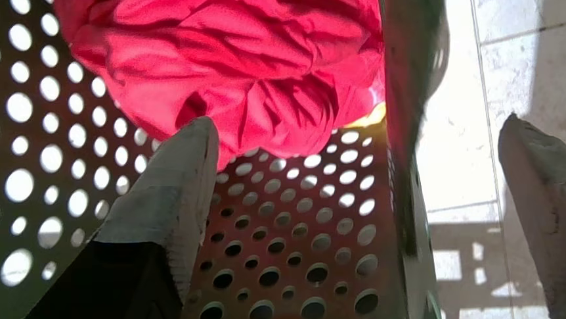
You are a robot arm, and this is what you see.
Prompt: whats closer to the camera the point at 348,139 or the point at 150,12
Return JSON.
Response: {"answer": "point at 150,12"}

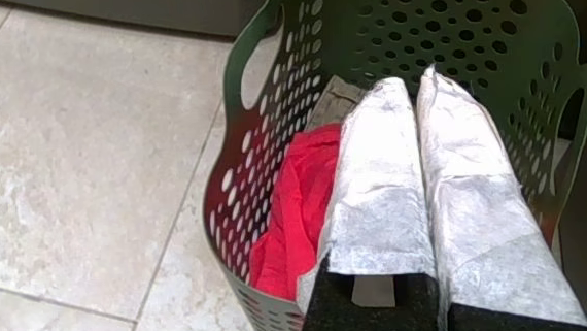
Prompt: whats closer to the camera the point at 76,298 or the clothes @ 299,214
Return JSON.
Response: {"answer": "clothes @ 299,214"}

